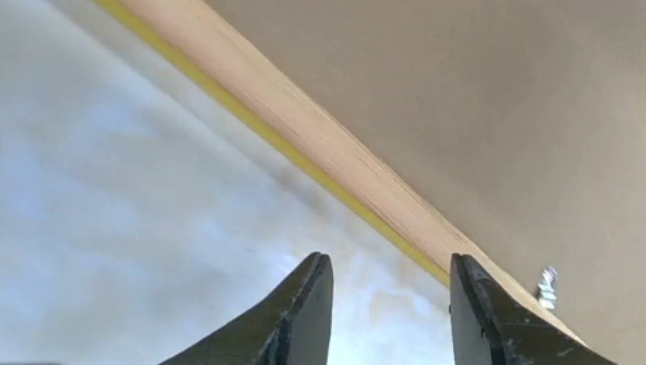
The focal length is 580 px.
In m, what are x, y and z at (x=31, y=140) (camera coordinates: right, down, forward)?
(-0.076, -0.011, 0.162)

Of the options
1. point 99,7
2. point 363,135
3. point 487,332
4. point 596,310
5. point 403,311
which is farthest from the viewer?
point 596,310

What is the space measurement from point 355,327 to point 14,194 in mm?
114

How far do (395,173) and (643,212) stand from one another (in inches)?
5.27

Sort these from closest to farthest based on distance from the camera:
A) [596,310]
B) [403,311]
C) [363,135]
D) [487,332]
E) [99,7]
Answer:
[487,332], [99,7], [363,135], [403,311], [596,310]

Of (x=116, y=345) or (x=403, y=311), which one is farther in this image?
(x=403, y=311)

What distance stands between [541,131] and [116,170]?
0.502ft

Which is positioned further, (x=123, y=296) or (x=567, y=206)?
(x=567, y=206)

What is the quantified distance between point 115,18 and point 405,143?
95 mm

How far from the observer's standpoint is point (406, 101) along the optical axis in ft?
0.644

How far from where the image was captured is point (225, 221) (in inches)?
7.28

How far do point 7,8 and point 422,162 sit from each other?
0.127 meters

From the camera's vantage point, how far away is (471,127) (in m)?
0.207

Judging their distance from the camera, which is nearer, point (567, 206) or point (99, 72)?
point (99, 72)

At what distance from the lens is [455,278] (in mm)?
123

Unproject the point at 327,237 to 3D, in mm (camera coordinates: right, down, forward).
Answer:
(2, 19, 199)

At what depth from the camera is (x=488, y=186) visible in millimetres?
213

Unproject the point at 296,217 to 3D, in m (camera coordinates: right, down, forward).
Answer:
(-0.008, 0.012, 0.194)

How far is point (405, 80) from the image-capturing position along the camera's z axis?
196 mm

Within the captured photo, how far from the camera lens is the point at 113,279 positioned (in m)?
0.174

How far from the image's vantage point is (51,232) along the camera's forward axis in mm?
167

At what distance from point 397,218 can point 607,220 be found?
112 millimetres

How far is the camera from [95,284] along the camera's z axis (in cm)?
17.2
